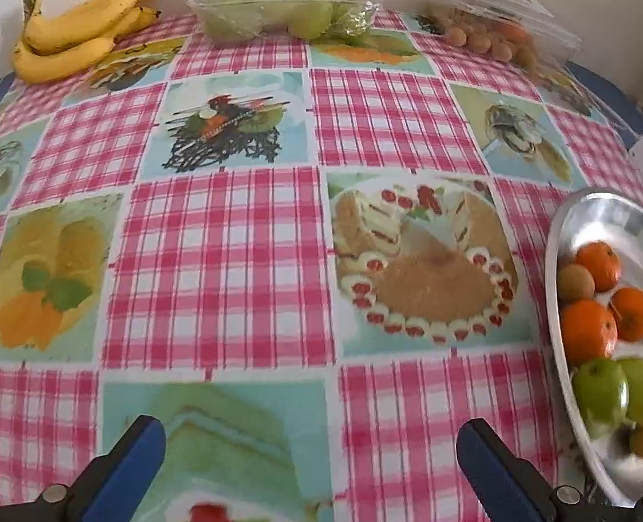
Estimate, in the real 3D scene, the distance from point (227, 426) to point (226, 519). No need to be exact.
Roughly 5 centimetres.
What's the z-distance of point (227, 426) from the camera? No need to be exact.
Depth: 14 centimetres.
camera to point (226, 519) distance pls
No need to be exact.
It's about 12 centimetres away.
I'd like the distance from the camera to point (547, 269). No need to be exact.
Close to 16 centimetres.
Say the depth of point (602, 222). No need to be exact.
Close to 21 centimetres.
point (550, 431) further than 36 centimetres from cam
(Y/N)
N
